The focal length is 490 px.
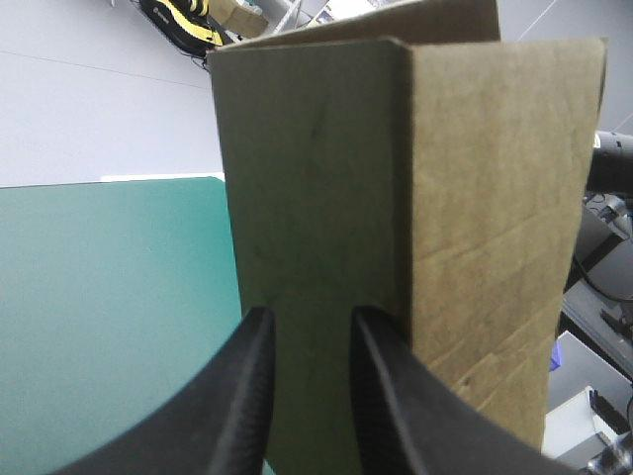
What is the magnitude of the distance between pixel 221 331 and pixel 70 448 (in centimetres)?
25.6

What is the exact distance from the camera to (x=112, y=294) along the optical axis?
1.956 feet

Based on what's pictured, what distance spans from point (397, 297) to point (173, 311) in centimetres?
57.8

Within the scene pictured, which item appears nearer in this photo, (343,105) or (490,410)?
(343,105)

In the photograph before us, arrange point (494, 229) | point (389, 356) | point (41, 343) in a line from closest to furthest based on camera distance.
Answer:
point (389, 356)
point (494, 229)
point (41, 343)

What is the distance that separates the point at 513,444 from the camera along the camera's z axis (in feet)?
0.214

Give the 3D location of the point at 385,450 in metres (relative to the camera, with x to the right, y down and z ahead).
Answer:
(0.011, 0.037, 0.078)

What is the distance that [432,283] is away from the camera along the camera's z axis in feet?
0.373

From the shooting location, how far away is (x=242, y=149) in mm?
148

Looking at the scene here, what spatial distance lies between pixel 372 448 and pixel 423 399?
0.065 ft

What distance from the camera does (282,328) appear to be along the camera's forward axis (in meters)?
0.155

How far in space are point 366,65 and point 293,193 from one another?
1.76 inches

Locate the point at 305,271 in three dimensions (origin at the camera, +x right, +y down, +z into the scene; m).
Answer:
(-0.002, 0.016, 0.137)

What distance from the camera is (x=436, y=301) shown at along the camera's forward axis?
117mm

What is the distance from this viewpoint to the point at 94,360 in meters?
0.516

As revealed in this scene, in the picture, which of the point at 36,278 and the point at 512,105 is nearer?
the point at 512,105

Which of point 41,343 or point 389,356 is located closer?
point 389,356

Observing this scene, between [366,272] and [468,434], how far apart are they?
5.2cm

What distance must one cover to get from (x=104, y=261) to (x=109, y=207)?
112 mm

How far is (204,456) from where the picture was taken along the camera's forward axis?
61 mm

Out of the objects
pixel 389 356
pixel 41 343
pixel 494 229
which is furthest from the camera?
pixel 41 343

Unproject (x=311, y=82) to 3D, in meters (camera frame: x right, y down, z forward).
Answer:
(0.000, -0.030, 0.114)

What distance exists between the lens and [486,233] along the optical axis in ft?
0.409
